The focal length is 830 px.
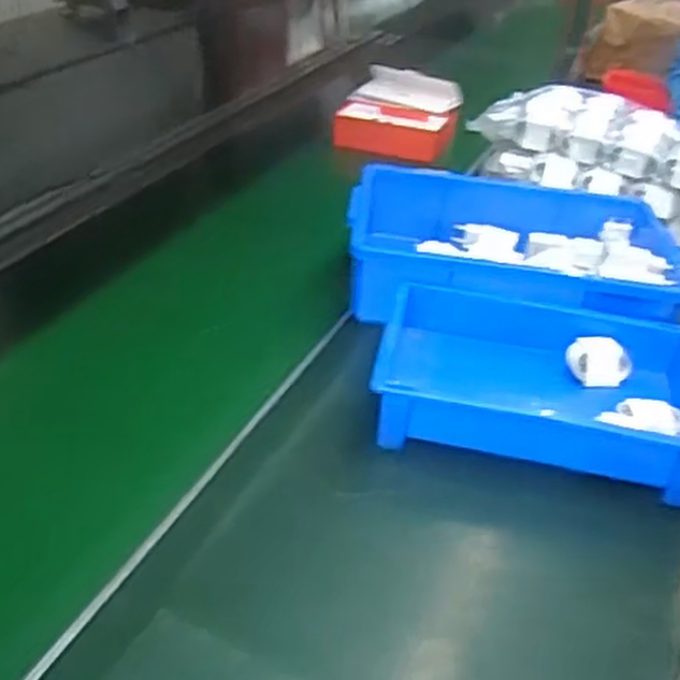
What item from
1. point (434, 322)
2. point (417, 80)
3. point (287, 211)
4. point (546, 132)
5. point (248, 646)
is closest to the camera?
point (248, 646)

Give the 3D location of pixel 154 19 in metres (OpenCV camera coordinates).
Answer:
(-0.479, -0.822, 2.192)

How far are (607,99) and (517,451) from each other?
743 mm

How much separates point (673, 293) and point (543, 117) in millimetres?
391

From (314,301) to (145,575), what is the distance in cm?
54.9

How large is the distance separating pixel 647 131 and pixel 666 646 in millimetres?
782

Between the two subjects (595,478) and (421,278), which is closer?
(595,478)

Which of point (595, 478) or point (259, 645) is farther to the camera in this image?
point (595, 478)

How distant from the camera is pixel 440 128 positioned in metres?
1.421

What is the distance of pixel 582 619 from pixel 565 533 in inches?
3.76

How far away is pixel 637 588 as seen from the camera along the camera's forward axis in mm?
666

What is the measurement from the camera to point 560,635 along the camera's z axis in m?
0.619

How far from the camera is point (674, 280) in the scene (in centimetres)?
89.4

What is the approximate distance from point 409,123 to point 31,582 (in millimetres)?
990

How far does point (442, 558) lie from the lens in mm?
681

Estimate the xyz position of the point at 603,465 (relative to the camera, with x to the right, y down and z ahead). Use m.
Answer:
(0.232, 0.111, 0.732)

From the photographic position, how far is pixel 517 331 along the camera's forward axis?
0.874 meters

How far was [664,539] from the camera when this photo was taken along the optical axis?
0.710 m

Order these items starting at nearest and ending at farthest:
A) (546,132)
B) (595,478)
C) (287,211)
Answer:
(595,478)
(546,132)
(287,211)

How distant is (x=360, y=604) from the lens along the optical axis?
2.018ft

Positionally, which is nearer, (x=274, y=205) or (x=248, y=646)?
(x=248, y=646)

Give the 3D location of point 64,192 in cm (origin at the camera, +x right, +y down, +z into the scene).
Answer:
(-38.6, -20.6, 117.9)

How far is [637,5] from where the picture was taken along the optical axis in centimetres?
183.5
